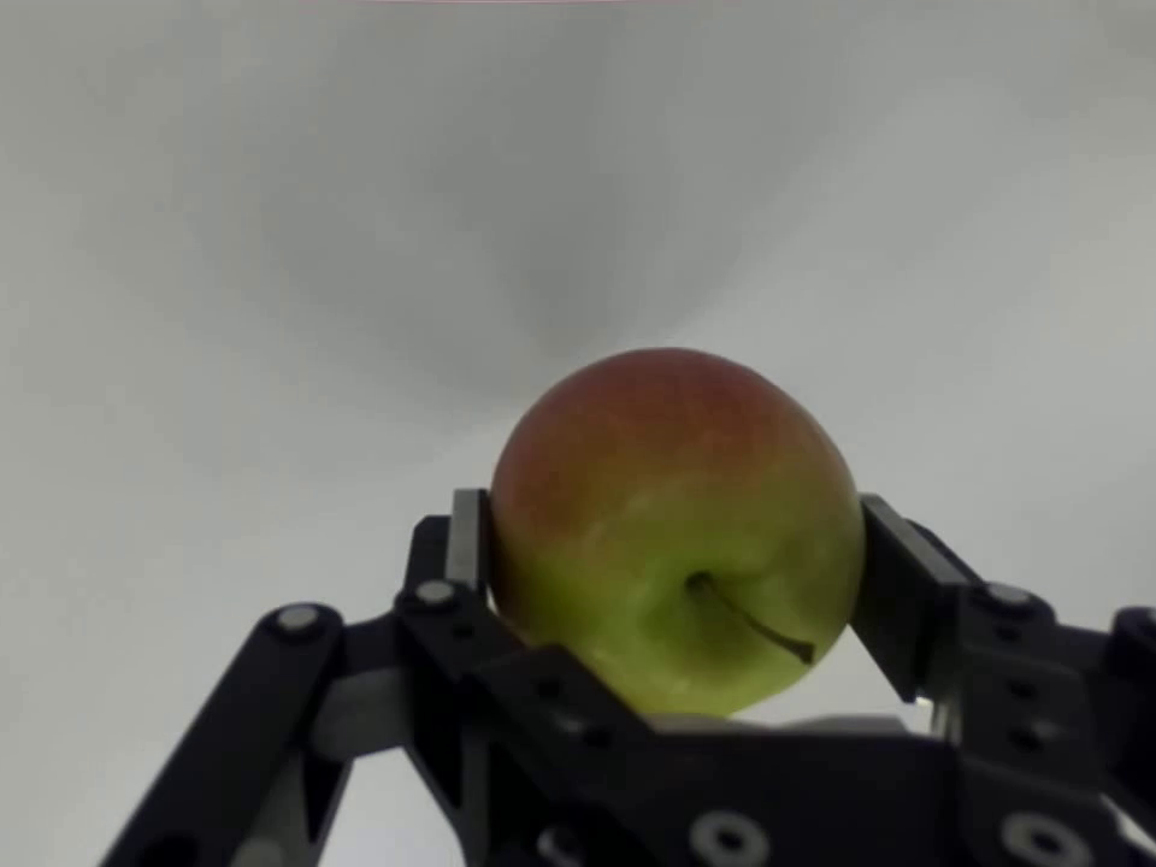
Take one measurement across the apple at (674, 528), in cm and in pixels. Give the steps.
Physical size ≈ 6.8 cm
Endpoints: (516, 428), (841, 633)
Apparent size = √((841 − 516)² + (633 − 428)²) = 384 px
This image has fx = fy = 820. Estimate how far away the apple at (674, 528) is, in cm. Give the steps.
Depth = focal length × physical size ÷ apparent size = 820 × 6.8 ÷ 384 = 14.5 cm
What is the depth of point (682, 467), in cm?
13.5
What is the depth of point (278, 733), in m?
0.094
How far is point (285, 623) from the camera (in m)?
0.116
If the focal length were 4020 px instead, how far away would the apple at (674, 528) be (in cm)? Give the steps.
Depth = focal length × physical size ÷ apparent size = 4020 × 6.8 ÷ 384 = 71.2 cm
